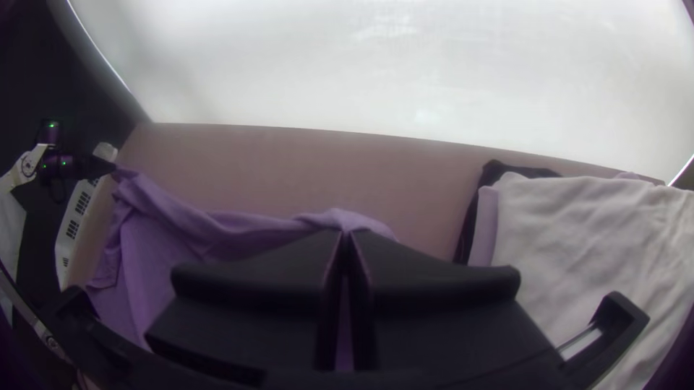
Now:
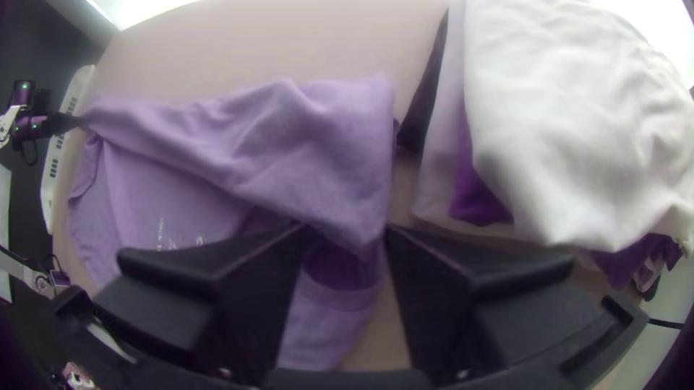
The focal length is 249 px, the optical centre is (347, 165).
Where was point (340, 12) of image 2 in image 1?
[362, 189]
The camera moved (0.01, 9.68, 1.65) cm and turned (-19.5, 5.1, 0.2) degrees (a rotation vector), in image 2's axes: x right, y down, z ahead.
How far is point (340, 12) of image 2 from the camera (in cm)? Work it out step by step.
Match in image 1: (362, 189)
Lens distortion: too large to triangulate
Depth by eye ≈ 21.9 cm
